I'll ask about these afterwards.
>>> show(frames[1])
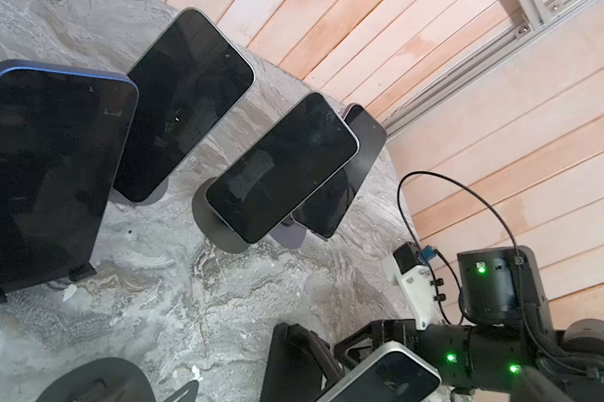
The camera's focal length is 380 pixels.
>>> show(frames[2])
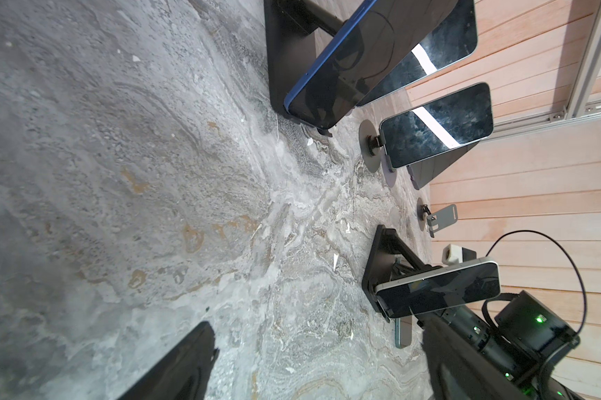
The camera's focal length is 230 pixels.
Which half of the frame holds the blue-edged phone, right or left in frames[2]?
right
